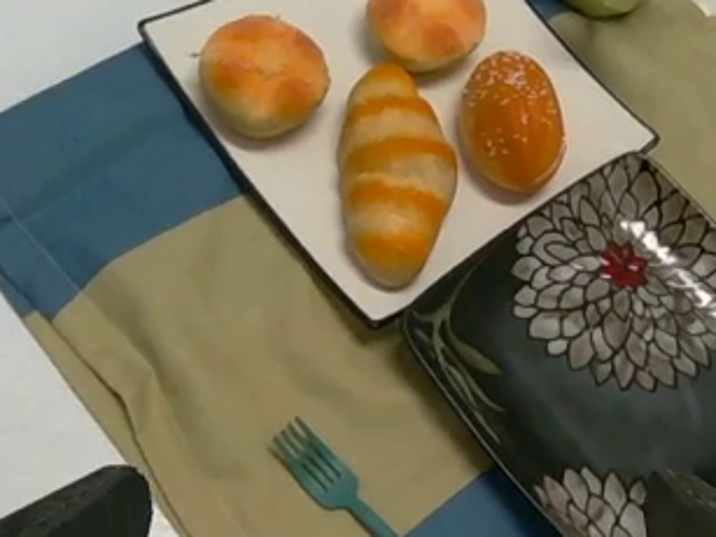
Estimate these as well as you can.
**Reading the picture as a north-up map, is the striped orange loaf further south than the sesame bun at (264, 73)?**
yes

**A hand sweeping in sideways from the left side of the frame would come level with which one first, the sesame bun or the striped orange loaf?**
the sesame bun

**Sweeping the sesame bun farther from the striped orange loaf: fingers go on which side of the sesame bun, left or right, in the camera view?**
right

